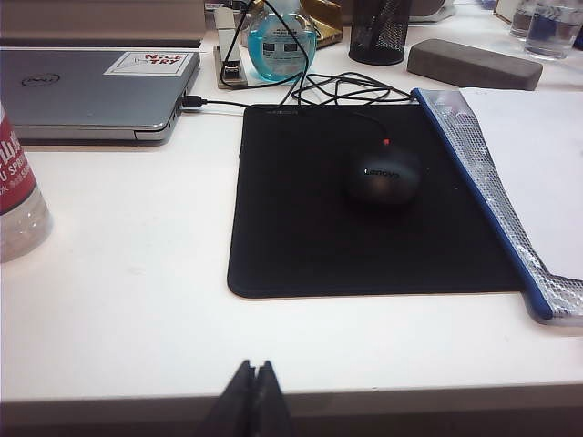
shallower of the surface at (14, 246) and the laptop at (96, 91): surface at (14, 246)
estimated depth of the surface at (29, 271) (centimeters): 26.8
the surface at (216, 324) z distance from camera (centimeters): 23.9
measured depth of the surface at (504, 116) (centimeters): 42.3
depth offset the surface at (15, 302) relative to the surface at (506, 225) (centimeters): -4.6
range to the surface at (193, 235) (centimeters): 29.9
